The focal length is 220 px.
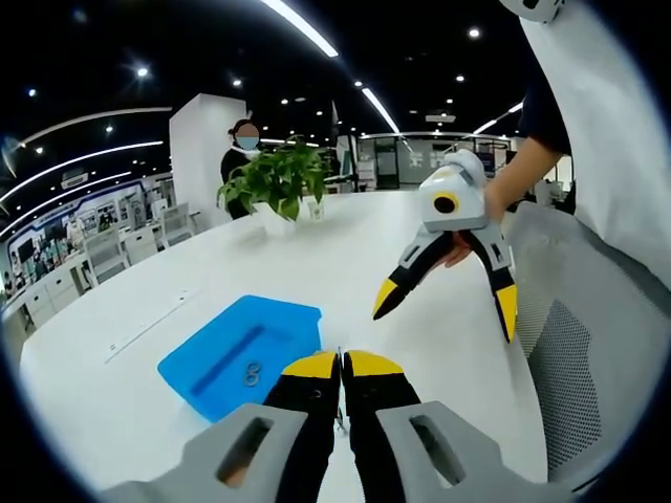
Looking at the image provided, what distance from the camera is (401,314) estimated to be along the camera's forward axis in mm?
296

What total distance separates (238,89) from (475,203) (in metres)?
4.078

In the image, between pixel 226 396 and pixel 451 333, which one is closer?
pixel 226 396

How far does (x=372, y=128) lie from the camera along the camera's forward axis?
5.077m

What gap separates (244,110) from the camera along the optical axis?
3.012 m

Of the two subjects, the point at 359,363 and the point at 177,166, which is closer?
the point at 359,363

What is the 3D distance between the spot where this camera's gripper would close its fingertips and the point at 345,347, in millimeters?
144

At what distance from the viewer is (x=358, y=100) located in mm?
3909

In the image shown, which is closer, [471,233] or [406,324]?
[471,233]

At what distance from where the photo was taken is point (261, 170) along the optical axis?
65.8 cm

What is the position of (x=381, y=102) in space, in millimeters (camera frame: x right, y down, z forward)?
(905, -3301, 4009)

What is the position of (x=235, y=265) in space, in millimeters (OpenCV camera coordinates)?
(-273, 36, 533)

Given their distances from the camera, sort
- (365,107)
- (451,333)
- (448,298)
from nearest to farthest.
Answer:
(451,333), (448,298), (365,107)

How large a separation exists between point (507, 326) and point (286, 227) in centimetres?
71.9

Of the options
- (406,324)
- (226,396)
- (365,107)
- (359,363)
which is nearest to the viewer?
(359,363)

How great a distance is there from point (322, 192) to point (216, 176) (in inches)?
107.27

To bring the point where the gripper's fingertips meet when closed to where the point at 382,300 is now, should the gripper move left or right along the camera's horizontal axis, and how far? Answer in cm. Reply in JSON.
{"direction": "right", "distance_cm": 4.4}

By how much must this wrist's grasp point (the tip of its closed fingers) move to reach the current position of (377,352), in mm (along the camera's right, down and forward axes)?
(40, 58, 119)

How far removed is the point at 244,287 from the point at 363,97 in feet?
15.681

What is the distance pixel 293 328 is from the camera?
263mm

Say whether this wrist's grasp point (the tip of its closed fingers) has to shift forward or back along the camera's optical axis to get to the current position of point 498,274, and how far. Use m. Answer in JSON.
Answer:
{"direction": "forward", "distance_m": 0.053}

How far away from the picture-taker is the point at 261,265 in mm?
514

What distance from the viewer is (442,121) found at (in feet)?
14.986

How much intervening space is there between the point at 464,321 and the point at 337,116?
2039 mm

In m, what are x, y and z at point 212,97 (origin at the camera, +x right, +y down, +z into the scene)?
(-1.929, -2.329, 2.318)

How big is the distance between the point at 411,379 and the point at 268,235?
70.8 centimetres

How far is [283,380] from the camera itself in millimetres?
74
